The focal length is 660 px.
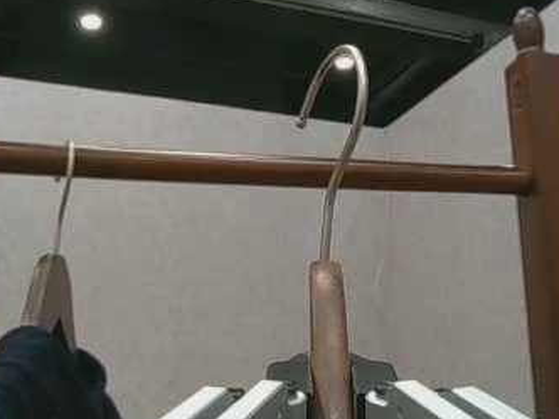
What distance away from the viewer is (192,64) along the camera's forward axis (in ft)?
17.901

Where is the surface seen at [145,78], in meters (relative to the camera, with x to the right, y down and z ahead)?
(-1.064, -1.048, 5.299)

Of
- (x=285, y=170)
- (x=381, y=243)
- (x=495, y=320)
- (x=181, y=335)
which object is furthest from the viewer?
(x=381, y=243)

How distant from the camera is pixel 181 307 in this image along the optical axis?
2.174 meters

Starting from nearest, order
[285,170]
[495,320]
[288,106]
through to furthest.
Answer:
[285,170]
[495,320]
[288,106]

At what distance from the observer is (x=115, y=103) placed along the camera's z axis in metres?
2.202

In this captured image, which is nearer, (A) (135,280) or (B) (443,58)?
(A) (135,280)

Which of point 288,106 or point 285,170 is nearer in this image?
point 285,170

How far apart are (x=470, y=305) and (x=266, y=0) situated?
7.478 feet

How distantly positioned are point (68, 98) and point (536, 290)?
1.918m

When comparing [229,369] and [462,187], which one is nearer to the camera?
[462,187]

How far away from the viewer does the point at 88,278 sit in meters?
2.114

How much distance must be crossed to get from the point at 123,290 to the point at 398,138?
1.123m

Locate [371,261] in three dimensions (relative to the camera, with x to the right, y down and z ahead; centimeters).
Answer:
(34.0, 19.3, 242.5)

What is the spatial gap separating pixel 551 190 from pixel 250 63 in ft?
17.101

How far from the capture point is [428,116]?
2229 mm

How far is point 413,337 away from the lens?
7.466 feet

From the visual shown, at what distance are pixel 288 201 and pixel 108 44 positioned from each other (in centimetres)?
302.4

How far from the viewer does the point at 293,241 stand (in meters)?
2.353

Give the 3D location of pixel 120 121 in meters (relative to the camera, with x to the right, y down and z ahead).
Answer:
(-0.535, -0.295, 2.242)

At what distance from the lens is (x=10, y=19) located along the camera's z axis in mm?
4557

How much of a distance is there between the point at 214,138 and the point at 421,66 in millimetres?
2751

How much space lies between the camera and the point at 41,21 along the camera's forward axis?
4677mm
